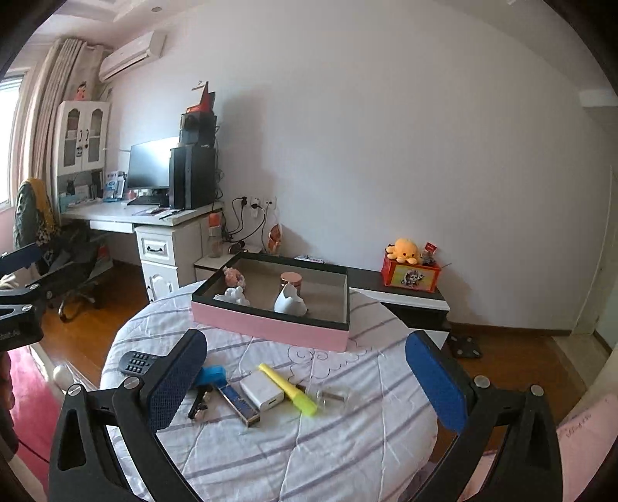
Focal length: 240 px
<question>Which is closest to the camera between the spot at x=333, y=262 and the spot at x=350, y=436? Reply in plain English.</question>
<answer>The spot at x=350, y=436 is in front.</answer>
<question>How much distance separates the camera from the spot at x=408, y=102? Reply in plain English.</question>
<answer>It's about 1.089 m away.</answer>
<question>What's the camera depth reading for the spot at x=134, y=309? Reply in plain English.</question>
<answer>Roughly 1.408 m.</answer>
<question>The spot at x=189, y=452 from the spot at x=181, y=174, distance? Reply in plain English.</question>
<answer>Around 1.307 m.</answer>
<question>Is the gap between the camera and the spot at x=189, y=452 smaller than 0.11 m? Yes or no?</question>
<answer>no</answer>
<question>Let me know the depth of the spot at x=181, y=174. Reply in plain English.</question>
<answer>Roughly 1.130 m from the viewpoint.</answer>
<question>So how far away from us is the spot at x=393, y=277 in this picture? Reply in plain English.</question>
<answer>Approximately 1.281 m.</answer>
